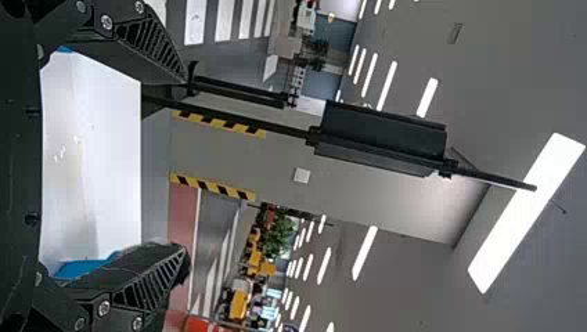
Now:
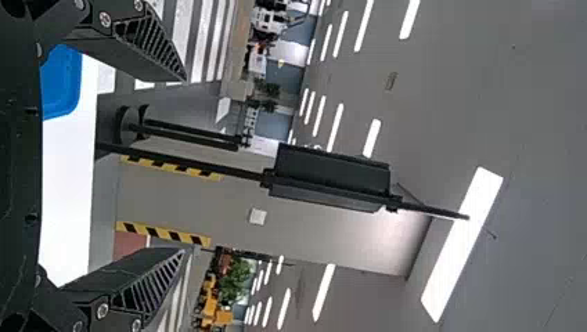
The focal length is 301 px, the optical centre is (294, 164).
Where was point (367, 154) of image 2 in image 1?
[421, 114]
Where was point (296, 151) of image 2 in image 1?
[344, 109]
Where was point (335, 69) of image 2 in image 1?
[391, 23]
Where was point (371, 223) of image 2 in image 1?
[420, 188]
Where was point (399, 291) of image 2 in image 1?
[444, 259]
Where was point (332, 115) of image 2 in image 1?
[384, 74]
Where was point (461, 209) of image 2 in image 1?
[527, 178]
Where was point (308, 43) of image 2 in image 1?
out of view
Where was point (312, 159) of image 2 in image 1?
[360, 118]
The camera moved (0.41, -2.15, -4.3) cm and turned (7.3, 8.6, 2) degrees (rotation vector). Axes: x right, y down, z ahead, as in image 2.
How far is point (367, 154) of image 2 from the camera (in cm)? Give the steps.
Match in image 1: (421, 114)
Lens distortion: small
Without the rotation = (421, 114) rotated by (-7.3, -8.6, -2) degrees = (368, 151)
Disparity in y = 151 - 154 = -3 px, too small to triangulate
Depth by eye ≈ 447.4 cm
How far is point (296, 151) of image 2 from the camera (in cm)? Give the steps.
Match in image 1: (344, 109)
Lens distortion: small
Without the rotation = (344, 109) rotated by (-7.3, -8.6, -2) degrees = (297, 148)
Disparity in y = 148 - 151 = -3 px, too small to triangulate
Depth by eye ≈ 177.7 cm
